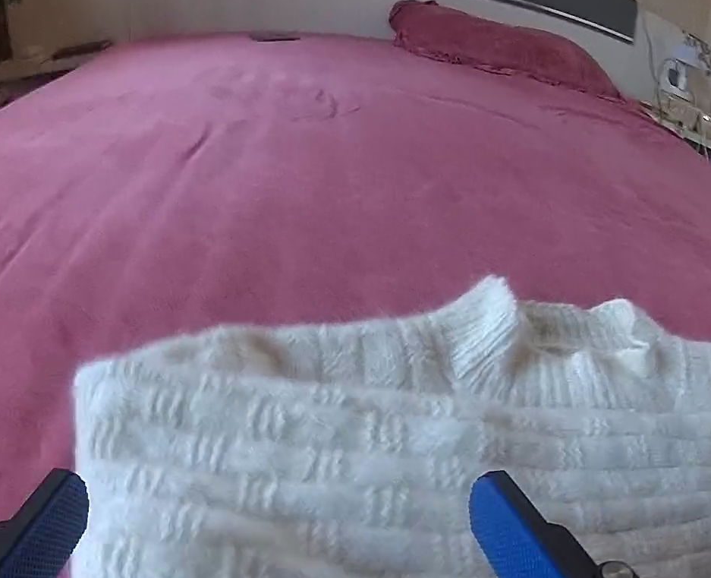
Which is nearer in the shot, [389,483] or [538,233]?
[389,483]

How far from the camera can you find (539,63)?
1.140m

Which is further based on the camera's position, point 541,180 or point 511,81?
point 511,81

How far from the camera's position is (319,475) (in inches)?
5.55

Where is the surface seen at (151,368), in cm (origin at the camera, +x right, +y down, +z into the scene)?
(-7.6, 2.9, 16.1)

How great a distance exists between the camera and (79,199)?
1.042 feet

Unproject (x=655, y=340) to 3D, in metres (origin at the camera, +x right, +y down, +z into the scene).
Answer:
(0.192, 0.026, 0.247)

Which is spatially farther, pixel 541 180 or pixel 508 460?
pixel 541 180

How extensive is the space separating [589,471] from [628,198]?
0.429 m

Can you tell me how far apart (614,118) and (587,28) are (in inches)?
27.90

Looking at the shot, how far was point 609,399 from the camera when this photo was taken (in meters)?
0.207

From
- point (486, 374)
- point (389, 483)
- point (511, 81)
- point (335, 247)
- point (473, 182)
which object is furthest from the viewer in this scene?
point (511, 81)

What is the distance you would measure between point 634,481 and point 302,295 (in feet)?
0.634

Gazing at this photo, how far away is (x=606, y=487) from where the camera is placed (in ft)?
0.524

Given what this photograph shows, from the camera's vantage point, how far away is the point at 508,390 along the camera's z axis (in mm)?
206

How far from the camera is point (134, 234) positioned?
0.282 metres

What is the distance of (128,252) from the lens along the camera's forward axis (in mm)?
266

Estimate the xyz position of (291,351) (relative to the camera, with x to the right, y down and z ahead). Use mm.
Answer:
(-28, 28, 204)

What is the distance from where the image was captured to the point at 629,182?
531 mm

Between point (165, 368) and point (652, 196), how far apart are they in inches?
23.73

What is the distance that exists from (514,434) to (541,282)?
0.516 ft

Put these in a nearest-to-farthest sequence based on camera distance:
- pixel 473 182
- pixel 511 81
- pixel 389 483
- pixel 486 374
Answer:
pixel 389 483 < pixel 486 374 < pixel 473 182 < pixel 511 81

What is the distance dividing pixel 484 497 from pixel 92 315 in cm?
20.8
